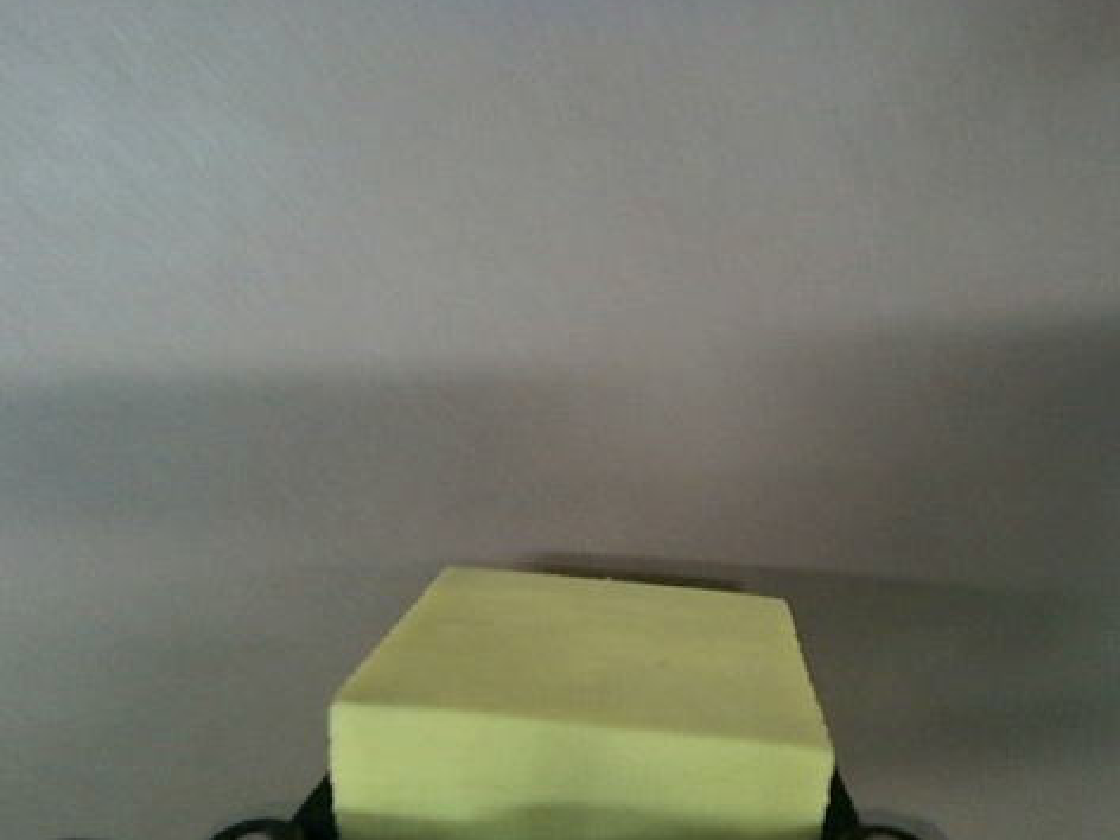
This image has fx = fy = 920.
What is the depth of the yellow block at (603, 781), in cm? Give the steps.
Physical span ≈ 6.2 cm
Edges: (333, 781), (826, 781)
Span in the image = 826 − 333 = 493 px
Depth = focal length × physical span / span in the image = 920 × 6.2 / 493 = 11.6 cm
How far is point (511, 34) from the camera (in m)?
0.168
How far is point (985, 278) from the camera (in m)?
0.177
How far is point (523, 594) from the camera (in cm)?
15.6
